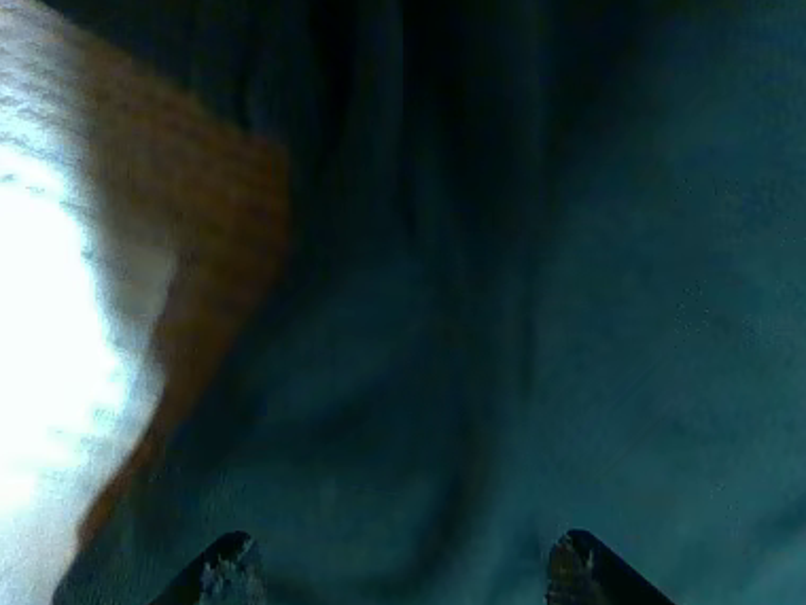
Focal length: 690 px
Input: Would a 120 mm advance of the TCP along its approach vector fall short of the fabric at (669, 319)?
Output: No.
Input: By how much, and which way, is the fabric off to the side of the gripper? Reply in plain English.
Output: It comes to 56 mm right.
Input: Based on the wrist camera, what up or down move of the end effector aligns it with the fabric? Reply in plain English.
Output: Shift 9 mm up to line up.
